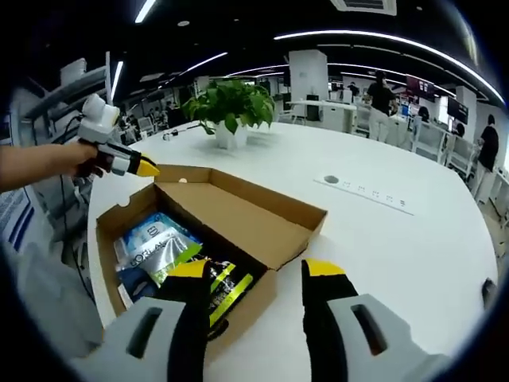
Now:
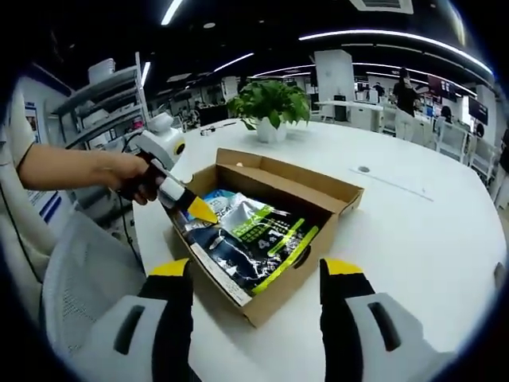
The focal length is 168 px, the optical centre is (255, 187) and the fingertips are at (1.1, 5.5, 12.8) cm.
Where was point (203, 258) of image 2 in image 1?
[127, 303]
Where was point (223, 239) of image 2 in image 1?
[145, 286]
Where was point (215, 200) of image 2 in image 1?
[152, 226]
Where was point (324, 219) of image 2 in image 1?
[259, 271]
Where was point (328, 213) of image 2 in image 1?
[263, 267]
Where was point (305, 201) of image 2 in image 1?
[235, 246]
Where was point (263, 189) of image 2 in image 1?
[195, 220]
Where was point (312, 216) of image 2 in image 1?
[245, 264]
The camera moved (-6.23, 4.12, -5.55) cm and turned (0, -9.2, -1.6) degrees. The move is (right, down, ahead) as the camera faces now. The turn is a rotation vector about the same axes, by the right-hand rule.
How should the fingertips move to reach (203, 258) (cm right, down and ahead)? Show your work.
Same point in image 1: (127, 303)
Lens distortion: too large to triangulate
Depth by eye ≈ 18.9 cm
Right of the camera ≈ -6.5 cm
Down from the camera ≈ 8.8 cm
Offset = (right, down, depth) − fingertips = (-6.5, 8.8, 18.9) − (1.1, 5.5, 12.8) = (-7.6, 3.3, 6.1) cm
Between the fingers? no
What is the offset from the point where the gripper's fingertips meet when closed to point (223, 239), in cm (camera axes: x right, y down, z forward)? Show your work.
Same point in image 1: (145, 286)
Lens distortion: too large to triangulate
Depth by eye ≈ 20.9 cm
Right of the camera ≈ -4.2 cm
Down from the camera ≈ 6.8 cm
Offset = (right, down, depth) − fingertips = (-4.2, 6.8, 20.9) − (1.1, 5.5, 12.8) = (-5.3, 1.3, 8.1) cm
Between the fingers? no
